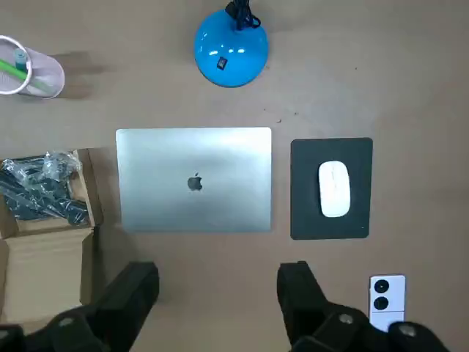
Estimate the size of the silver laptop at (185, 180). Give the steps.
True size ≈ 30.3 cm
Endpoints: (119, 181), (270, 179)
Size in the image = √((270 - 119)² + (181 - 179)²) = 151 px
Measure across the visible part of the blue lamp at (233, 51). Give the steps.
True size ≈ 13.7 cm
Endpoints: (213, 14), (249, 81)
Size in the image = √((249 - 213)² + (81 - 14)²) = 76 px
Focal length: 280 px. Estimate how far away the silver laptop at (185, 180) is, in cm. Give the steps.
Distance = focal length × true size / size in the image = 280 × 30.3 / 151 = 56.2 cm
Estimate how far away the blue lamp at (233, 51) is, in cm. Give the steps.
Distance = focal length × true size / size in the image = 280 × 13.7 / 76 = 50.5 cm
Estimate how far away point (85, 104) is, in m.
0.552
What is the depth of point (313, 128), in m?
0.556
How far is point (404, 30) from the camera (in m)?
0.526
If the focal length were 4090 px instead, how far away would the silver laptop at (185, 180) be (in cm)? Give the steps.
Distance = focal length × true size / size in the image = 4090 × 30.3 / 151 = 820.7 cm
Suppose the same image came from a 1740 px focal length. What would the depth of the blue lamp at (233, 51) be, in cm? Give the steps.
Distance = focal length × true size / size in the image = 1740 × 13.7 / 76 = 313.7 cm
